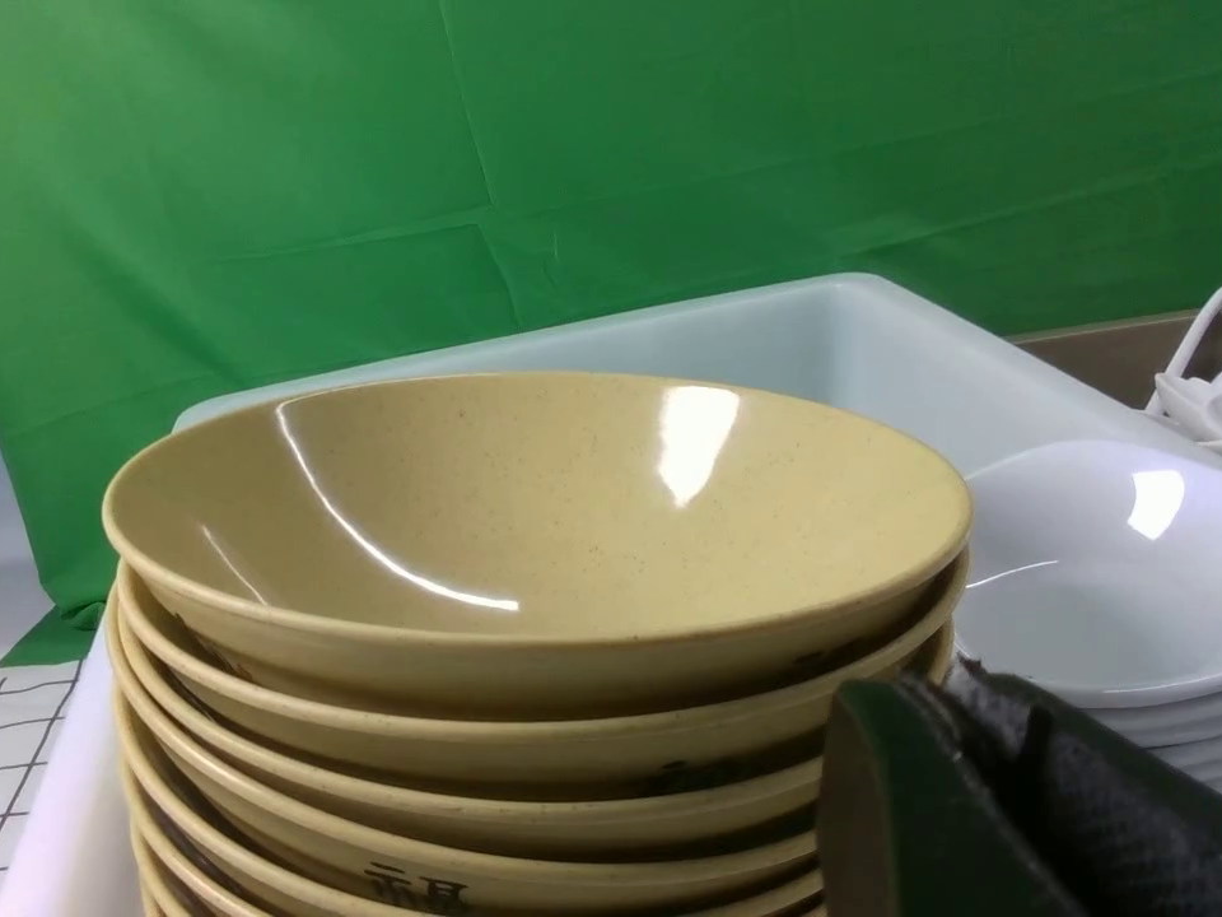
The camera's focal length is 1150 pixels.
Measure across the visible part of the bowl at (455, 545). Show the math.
Real size: about 18.0 cm
Opposite edges: (115, 545), (961, 545)
Size in the image = 961 - 115 = 846 px
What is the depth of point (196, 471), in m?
0.320
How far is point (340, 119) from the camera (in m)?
0.614
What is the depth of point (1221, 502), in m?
0.314
